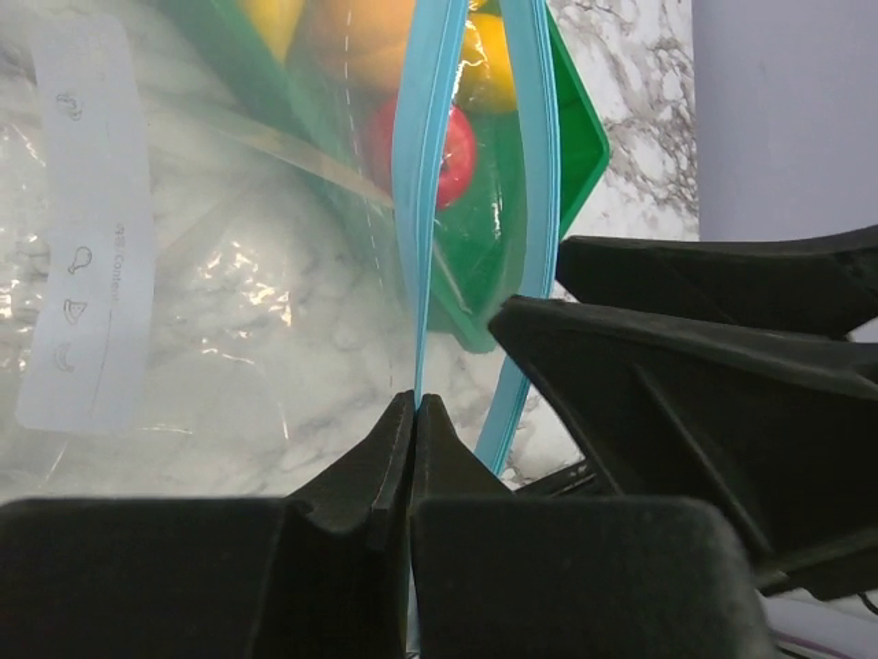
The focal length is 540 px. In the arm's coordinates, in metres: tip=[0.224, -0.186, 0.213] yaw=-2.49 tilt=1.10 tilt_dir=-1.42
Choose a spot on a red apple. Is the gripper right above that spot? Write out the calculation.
Red apple: pixel (461, 151)
Where the gripper would land: (184, 377)
Gap right in the picture ≈ 0.142 m
Gap up in the picture ≈ 0.141 m
Picture right, in the arm's axes = (cos(yaw), sin(yaw)) = (cos(-2.49), sin(-2.49)) = (-0.795, -0.606)
Picture up, in the arm's axes = (-sin(yaw), cos(yaw)) = (0.606, -0.795)
Move = gap right · picture right + gap up · picture up = 0.142 · (-0.795, -0.606) + 0.141 · (0.606, -0.795) = (-0.027, -0.198) m
Target = tip + move = (0.224, -0.186) + (-0.027, -0.198) = (0.197, -0.384) m
Distance to move = √((-0.027)² + (-0.198)²) = 0.200 m
Lined up (within 0.02 m)? 0.200 ≥ 0.02, so no
